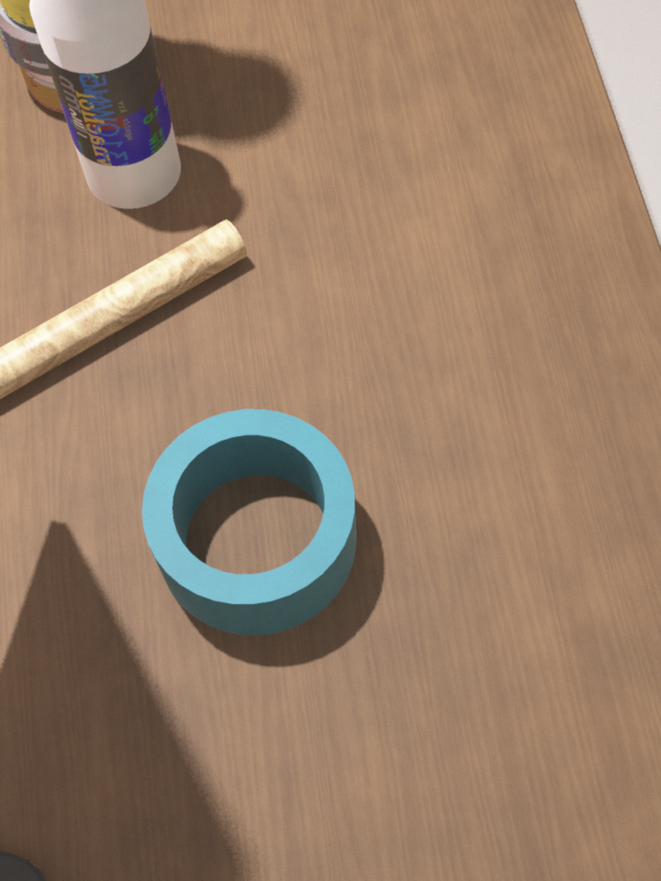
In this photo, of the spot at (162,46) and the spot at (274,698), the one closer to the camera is the spot at (274,698).
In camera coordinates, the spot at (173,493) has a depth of 59.5 centimetres.
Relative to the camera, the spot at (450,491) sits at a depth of 64.3 centimetres.
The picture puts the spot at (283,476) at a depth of 64.6 centimetres.
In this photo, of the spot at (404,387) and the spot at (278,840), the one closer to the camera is the spot at (278,840).
